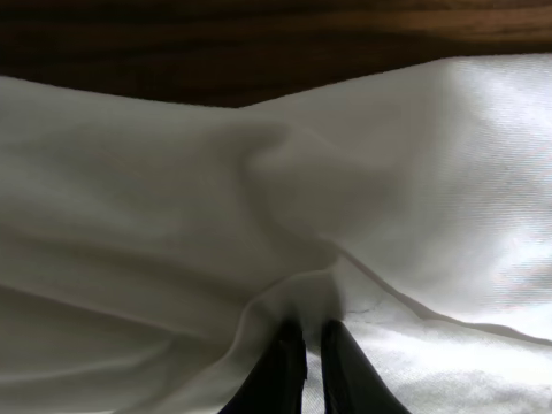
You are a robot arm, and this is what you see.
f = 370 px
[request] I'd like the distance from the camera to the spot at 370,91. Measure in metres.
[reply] 0.084
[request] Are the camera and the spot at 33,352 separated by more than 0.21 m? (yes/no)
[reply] No
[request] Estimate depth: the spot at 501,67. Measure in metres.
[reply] 0.086
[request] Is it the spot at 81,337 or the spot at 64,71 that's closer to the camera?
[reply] spot at 64,71
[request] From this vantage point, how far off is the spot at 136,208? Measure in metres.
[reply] 0.087
